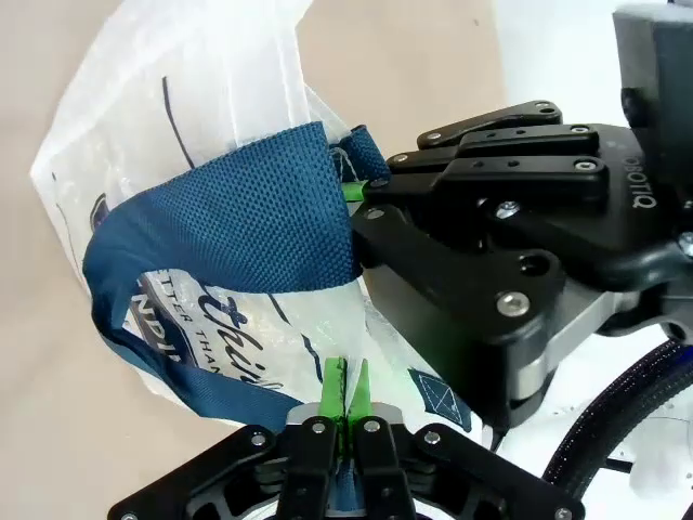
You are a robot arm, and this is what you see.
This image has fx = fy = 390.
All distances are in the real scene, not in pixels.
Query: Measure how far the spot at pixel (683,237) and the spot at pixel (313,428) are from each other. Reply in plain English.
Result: Roughly 10.4 centimetres in a straight line.
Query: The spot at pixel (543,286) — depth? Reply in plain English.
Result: The depth is 6.6 centimetres.
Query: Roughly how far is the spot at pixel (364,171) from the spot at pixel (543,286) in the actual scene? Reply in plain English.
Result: roughly 7.0 centimetres
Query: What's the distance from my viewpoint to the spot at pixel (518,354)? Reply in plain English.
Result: It's about 6.3 centimetres away.
